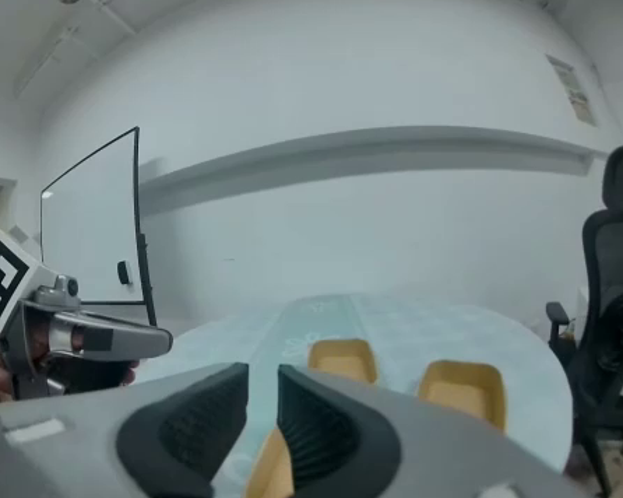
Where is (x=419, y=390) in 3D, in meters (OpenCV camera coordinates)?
(0.167, 0.200, 0.265)

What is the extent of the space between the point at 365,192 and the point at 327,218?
0.761 ft

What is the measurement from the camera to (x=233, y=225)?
3.522 feet

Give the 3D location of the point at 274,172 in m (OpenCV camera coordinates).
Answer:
(-0.184, -0.403, 1.065)

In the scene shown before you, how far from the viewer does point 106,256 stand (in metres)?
0.753

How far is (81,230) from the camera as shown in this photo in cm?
76.0

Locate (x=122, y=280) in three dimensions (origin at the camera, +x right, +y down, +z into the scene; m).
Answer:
(-0.864, 0.141, 0.718)

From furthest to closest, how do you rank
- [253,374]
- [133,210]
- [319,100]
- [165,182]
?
[165,182]
[319,100]
[133,210]
[253,374]

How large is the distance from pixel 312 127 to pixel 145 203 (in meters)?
1.116

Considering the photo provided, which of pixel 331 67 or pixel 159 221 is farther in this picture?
pixel 159 221

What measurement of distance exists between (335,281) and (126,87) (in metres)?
1.968

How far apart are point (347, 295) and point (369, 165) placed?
65.8cm

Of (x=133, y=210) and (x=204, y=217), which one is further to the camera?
(x=204, y=217)

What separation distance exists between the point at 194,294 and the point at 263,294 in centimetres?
42.6

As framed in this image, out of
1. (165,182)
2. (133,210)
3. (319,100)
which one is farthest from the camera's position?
(165,182)

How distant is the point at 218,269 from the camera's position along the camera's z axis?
1.078m

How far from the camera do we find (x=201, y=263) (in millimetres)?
1081

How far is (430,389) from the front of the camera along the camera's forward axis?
288 millimetres

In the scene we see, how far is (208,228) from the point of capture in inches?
42.40

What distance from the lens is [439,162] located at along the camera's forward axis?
104.9 cm

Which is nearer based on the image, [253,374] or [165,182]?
[253,374]

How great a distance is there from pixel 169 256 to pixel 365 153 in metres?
1.257

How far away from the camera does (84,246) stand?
0.759 m
